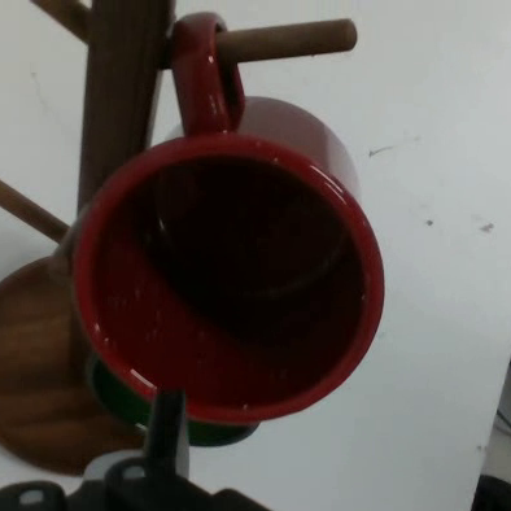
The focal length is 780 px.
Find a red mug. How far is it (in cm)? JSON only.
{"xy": [228, 265], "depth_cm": 32.6}
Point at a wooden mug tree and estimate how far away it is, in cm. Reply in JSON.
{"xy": [26, 356], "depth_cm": 43.7}
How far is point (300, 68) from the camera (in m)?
0.642
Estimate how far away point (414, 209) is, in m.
0.605
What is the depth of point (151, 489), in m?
0.130
